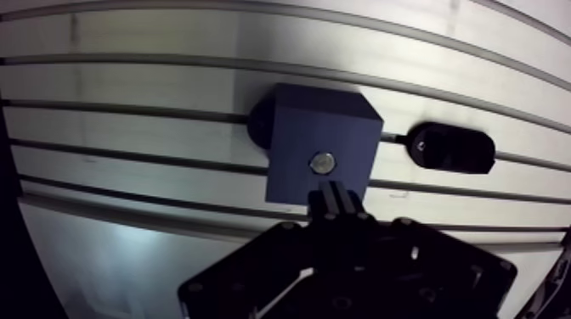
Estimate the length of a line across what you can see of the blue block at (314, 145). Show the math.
Real size: about 7.4 cm
Edge pixels: (271, 142), (376, 151)
Size in pixels = sqrt((376 - 271)^2 + (151 - 142)^2) = 105 px
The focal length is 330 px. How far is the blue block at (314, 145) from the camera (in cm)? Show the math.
Distance = focal length * real size / size in pixels = 330 * 7.4 / 105 = 23.3 cm
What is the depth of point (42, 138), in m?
0.300
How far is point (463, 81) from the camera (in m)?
0.261
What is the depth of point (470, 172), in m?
0.279
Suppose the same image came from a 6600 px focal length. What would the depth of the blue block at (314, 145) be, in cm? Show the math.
Distance = focal length * real size / size in pixels = 6600 * 7.4 / 105 = 465.1 cm
